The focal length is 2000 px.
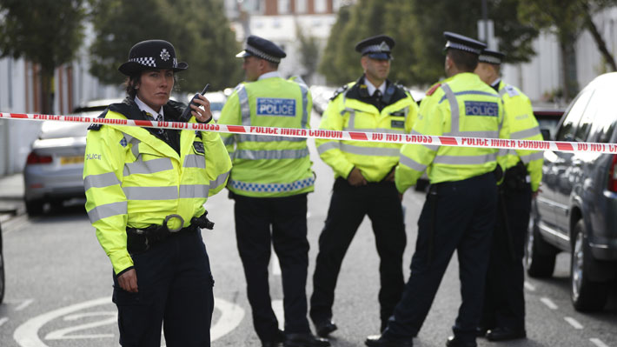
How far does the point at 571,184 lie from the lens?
15719 mm

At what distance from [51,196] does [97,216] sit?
74.0 ft

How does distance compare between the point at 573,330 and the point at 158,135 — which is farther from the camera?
the point at 573,330

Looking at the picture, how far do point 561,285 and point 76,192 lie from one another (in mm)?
14202

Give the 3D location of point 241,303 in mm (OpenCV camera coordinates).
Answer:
(-539, 1043, 15984)

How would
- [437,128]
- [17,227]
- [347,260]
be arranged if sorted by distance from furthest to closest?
[17,227] > [347,260] > [437,128]

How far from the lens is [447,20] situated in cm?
6837

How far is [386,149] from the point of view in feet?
43.7

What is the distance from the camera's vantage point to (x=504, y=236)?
43.5ft

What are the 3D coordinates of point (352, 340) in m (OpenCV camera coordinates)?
(0.29, 1.11, 13.30)

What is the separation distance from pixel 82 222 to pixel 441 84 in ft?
58.3

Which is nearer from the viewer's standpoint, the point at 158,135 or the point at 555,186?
the point at 158,135

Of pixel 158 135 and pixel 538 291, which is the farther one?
pixel 538 291

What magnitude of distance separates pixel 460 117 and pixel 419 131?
0.85 ft

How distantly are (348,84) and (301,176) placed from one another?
1159 millimetres

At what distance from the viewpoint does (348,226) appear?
1376 centimetres

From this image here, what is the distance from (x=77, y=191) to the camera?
30.7 m

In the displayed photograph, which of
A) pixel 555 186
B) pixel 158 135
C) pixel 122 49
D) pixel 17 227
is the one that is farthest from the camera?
pixel 122 49

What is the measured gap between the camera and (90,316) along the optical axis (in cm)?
1528

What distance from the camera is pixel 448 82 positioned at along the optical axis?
12.1 meters

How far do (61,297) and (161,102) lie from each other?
8535 mm

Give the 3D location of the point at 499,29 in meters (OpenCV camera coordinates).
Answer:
(6.21, -4.69, 65.00)

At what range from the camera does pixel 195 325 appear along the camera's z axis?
8656 millimetres
